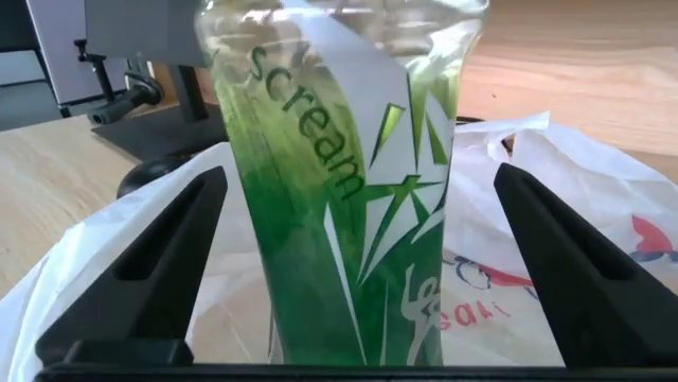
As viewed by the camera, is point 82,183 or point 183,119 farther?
point 183,119

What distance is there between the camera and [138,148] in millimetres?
497

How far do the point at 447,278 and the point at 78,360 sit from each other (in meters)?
0.223

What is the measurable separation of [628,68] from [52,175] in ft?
2.367

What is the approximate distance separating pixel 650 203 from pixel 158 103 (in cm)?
77.3

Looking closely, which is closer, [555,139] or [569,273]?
[569,273]

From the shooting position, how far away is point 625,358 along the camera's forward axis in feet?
0.217

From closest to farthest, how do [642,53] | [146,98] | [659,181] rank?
[659,181]
[642,53]
[146,98]

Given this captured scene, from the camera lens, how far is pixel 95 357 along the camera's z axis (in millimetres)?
59

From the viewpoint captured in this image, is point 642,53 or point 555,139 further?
point 642,53

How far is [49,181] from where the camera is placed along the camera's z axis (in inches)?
18.12

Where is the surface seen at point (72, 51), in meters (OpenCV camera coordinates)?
(-0.746, -0.394, 0.960)

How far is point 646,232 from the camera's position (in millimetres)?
191

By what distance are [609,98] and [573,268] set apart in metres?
0.391

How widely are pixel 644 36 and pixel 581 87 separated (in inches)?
2.57

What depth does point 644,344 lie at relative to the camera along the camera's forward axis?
0.062m

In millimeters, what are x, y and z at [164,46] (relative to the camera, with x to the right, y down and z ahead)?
(-233, -195, 461)

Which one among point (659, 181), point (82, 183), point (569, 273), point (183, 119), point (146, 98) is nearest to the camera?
point (569, 273)

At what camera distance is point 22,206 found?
1.321ft

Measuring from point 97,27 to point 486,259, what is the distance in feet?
2.251

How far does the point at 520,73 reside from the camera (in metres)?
0.412

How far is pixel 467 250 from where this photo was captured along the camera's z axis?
0.253 m

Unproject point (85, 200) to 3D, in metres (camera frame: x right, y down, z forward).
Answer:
(-0.302, 0.010, 0.409)
